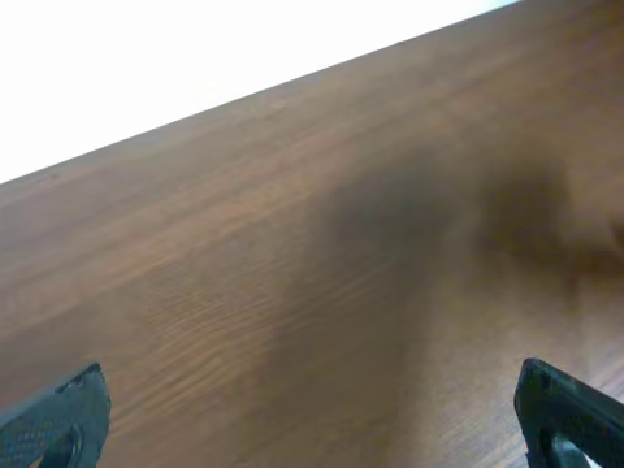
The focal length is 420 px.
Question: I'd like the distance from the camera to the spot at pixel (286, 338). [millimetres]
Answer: Somewhere near 307 mm.

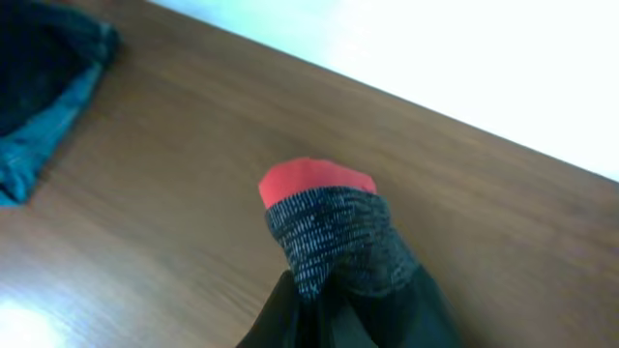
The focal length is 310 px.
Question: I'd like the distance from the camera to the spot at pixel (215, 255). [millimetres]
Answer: Somewhere near 462 mm.

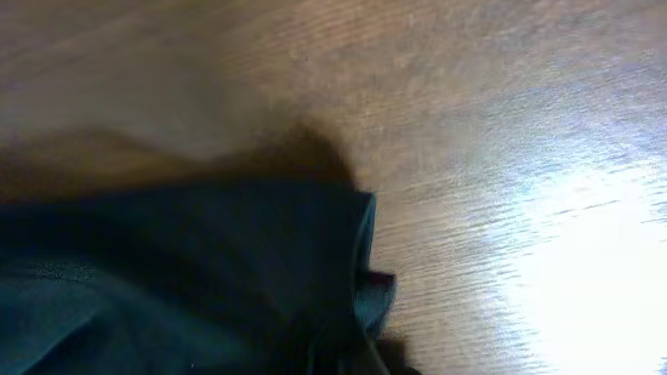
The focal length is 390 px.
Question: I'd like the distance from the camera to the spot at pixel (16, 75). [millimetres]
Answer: Somewhere near 114 mm.

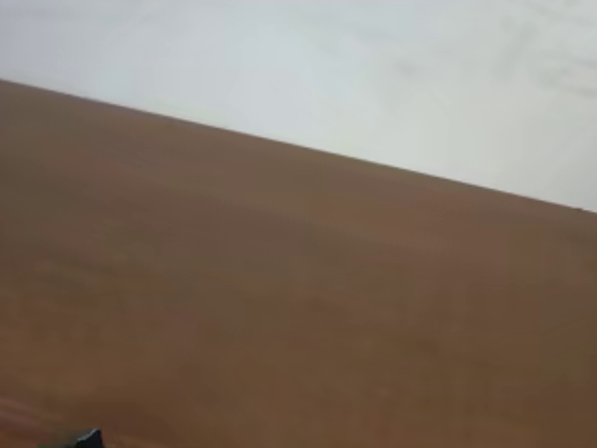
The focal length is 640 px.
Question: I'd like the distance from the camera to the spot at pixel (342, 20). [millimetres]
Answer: Somewhere near 579 mm.

